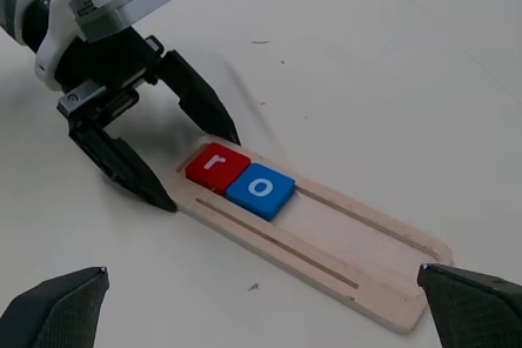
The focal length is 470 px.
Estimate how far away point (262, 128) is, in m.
0.308
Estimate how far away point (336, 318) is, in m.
0.226
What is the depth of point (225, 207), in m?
0.263
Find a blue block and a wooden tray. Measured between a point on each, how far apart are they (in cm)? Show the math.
Blue block: at (261, 191), depth ≈ 26.4 cm
Wooden tray: at (329, 239), depth ≈ 25.2 cm
Gap across the image ≈ 4.5 cm
Depth gap = 26.4 − 25.2 = 1.2 cm
Distance = √(gap across the image² + depth gap²) = √(4.5² + 1.2²) = 4.7 cm
